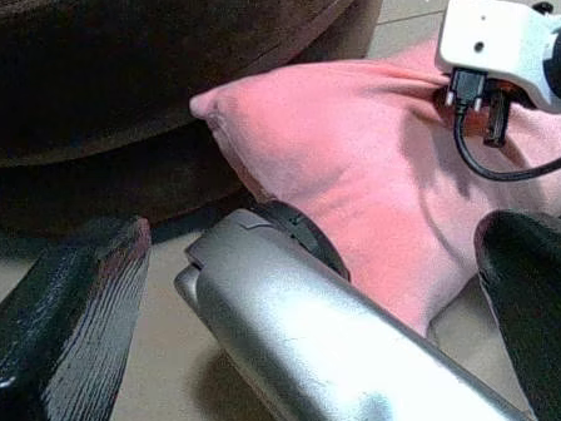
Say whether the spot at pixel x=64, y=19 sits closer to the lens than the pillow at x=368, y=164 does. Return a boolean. True
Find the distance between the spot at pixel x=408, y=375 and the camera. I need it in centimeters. 19.4 cm
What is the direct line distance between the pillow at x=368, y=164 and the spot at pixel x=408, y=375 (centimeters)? 25.2 cm
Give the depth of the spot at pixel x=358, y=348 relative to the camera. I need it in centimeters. 20.6 cm
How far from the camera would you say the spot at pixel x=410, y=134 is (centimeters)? 43.2 cm
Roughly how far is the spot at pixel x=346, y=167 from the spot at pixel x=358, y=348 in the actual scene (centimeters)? 23.8 cm
